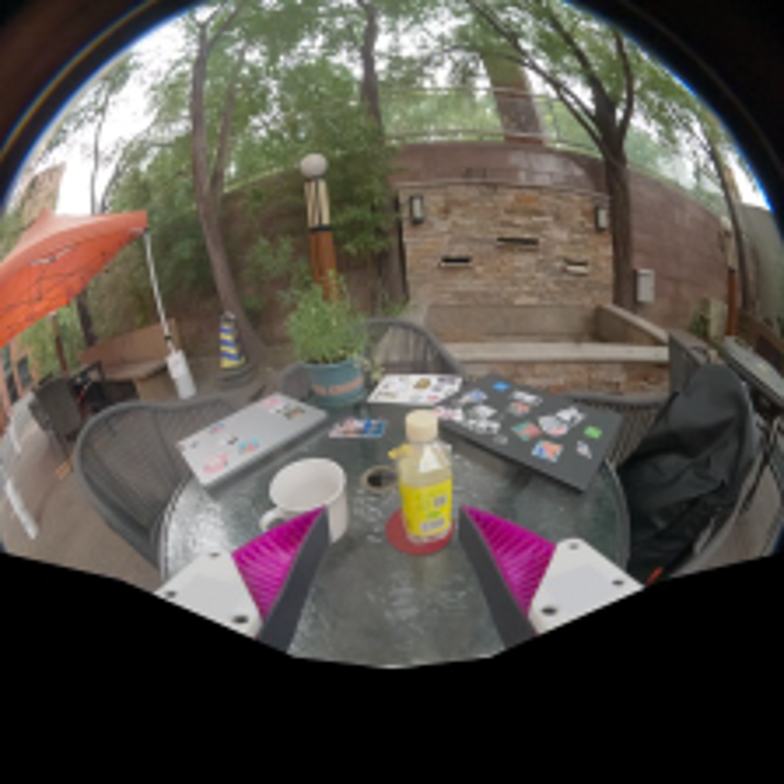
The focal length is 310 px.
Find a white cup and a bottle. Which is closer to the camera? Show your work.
White cup: at (302, 484), depth ≈ 39.0 cm
Bottle: at (425, 460), depth ≈ 29.6 cm
Compare the depths: 29.6 < 39.0
Closer: bottle
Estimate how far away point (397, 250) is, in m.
2.73
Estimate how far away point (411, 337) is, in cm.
126.5
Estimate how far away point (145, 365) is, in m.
2.58
